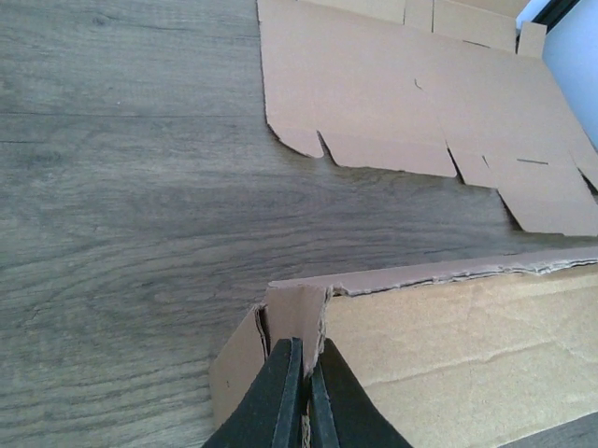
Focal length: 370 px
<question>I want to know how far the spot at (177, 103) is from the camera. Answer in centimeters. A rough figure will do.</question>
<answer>38 cm</answer>
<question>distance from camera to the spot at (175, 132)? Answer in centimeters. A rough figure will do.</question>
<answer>36 cm</answer>
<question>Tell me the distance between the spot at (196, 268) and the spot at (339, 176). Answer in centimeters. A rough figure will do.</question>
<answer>18 cm</answer>
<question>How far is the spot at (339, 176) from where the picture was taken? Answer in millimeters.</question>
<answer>401 mm</answer>
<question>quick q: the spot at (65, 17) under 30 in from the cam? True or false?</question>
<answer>True</answer>
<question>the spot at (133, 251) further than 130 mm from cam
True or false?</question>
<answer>True</answer>
